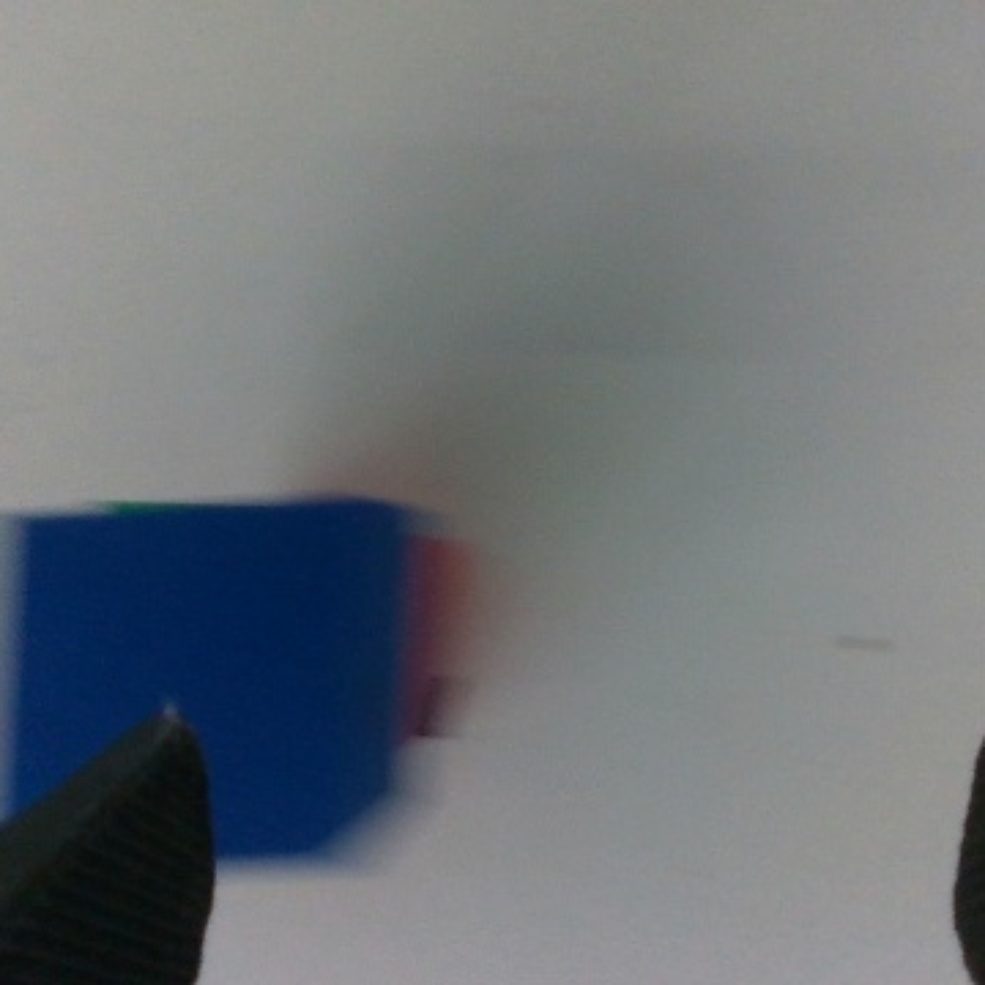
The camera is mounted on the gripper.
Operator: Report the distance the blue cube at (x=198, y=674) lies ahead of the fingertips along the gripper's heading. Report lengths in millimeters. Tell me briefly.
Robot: 59 millimetres in the pointing direction.
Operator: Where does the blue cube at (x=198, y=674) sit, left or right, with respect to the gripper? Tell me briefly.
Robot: I'm going with left.
